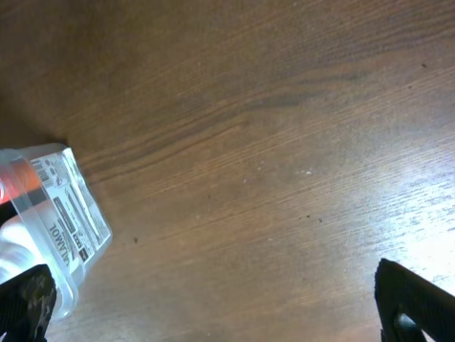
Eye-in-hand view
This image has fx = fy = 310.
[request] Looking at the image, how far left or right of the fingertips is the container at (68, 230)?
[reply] Left 10.5 cm
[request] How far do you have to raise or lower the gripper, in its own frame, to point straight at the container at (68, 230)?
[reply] Down 7.2 cm
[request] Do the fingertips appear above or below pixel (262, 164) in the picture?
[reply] Below
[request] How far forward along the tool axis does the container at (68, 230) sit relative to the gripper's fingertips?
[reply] 12.6 cm
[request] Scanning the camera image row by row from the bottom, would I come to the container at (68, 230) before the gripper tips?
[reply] No
